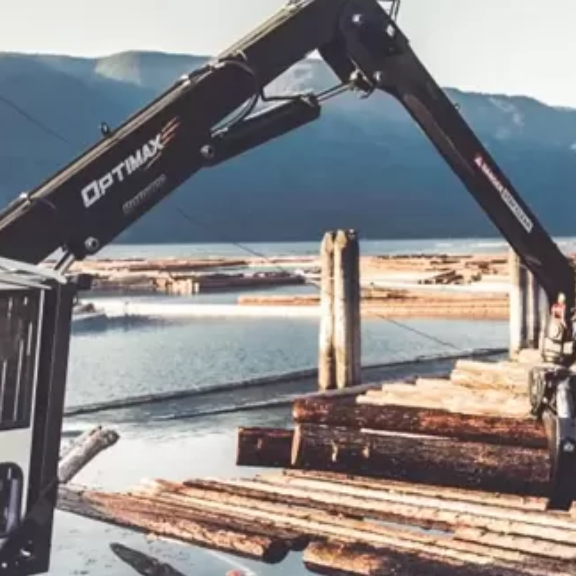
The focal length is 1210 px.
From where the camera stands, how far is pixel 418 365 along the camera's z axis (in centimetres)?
3122

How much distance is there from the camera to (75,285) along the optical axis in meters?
9.19

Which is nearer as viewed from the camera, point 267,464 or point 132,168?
point 132,168

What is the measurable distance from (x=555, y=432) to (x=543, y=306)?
13.6 m

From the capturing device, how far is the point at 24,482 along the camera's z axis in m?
8.94

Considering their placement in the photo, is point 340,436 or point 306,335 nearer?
point 340,436

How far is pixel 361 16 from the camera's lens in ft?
42.9

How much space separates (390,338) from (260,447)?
32252 mm

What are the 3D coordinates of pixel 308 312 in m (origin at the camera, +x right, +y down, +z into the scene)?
(0.96, 1.14, 56.89)

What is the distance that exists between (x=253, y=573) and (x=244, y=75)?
5.43 meters

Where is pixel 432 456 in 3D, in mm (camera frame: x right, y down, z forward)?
(1711, 1984, 14239)

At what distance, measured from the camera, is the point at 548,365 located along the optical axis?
1275 centimetres

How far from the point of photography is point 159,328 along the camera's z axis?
168 feet

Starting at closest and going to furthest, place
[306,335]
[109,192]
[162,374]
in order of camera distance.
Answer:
[109,192]
[162,374]
[306,335]

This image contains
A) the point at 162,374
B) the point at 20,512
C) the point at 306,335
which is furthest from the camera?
the point at 306,335

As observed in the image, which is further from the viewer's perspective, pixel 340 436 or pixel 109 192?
pixel 340 436

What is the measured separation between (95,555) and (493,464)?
16.6ft

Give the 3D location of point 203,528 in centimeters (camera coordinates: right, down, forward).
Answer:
(-105, 299, 1488)

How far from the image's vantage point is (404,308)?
55086mm

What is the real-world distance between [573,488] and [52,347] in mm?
5857

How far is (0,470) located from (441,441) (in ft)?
23.0

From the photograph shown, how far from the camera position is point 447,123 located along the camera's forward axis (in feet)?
44.5

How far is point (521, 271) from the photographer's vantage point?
999 inches
